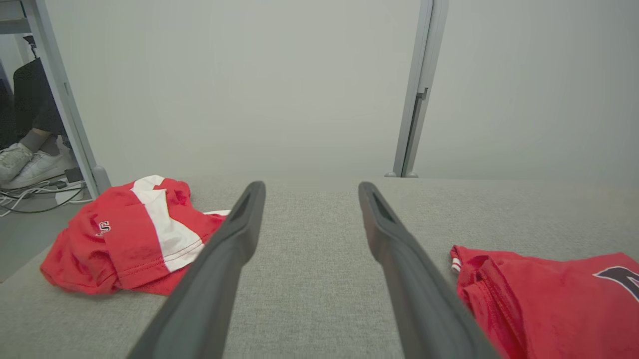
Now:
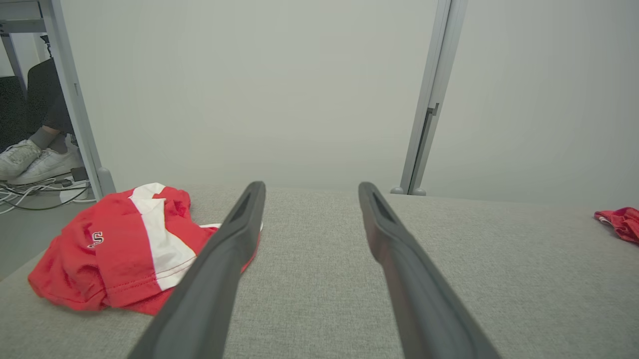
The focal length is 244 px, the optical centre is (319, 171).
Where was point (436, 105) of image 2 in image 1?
[425, 90]
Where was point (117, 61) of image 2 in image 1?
[105, 58]
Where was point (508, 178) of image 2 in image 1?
[497, 158]
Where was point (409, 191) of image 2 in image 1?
[402, 174]
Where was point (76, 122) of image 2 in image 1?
[67, 122]
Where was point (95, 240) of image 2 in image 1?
[102, 229]
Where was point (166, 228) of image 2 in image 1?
[170, 215]
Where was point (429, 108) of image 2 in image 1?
[418, 93]
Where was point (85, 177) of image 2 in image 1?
[79, 178]
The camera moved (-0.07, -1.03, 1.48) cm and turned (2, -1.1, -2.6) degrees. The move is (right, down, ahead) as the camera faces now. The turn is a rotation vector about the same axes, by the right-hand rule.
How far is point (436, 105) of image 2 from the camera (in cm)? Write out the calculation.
Same point in image 1: (425, 90)
Lens distortion: small
Without the rotation = (425, 90) rotated by (-2, 1.1, 2.6) degrees = (433, 104)
Disparity in x = 433 - 436 = -3 px, too small to triangulate
Estimated depth ≈ 66.6 cm
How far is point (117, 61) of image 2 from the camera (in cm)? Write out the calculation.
Same point in image 1: (105, 58)
Lens distortion: too large to triangulate
Estimated depth ≈ 64.3 cm
